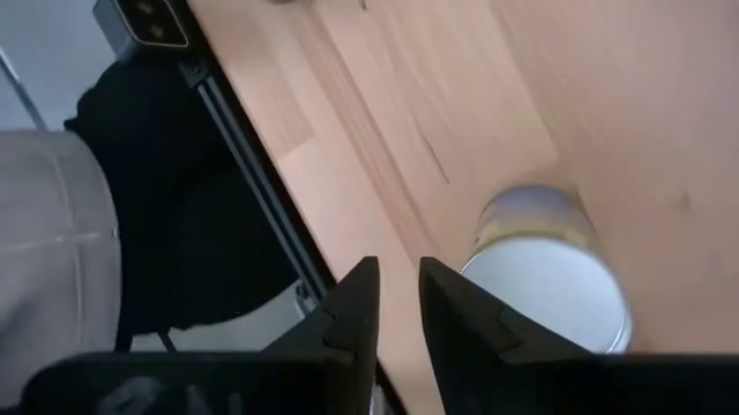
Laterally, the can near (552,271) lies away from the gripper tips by 6 cm to the right.
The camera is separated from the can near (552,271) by 14 cm.
